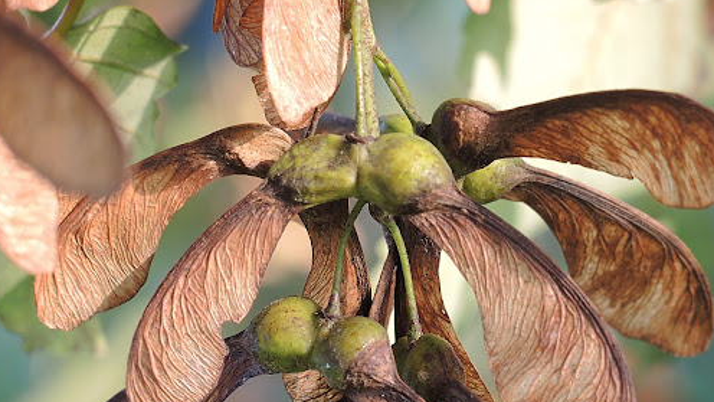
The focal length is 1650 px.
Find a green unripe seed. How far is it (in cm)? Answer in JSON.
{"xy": [400, 172], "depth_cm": 13.4}
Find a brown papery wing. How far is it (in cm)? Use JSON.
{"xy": [541, 345], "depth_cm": 13.6}
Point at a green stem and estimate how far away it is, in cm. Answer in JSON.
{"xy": [406, 278], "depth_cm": 14.2}
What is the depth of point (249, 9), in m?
0.152
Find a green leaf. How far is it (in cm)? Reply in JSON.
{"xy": [128, 68], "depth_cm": 18.9}
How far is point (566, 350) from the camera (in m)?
0.137
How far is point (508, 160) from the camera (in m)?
0.149
